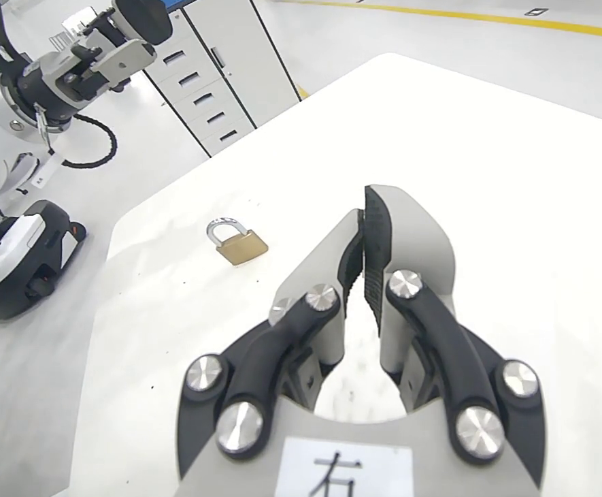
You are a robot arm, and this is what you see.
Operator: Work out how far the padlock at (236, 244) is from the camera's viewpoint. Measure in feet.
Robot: 1.2
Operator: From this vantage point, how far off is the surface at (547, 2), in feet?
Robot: 5.7
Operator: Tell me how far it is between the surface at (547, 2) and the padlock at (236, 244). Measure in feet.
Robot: 9.1
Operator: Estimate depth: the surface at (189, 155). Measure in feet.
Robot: 8.6
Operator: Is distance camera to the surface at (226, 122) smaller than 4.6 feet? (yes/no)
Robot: No
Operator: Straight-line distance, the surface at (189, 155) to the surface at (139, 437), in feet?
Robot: 8.5
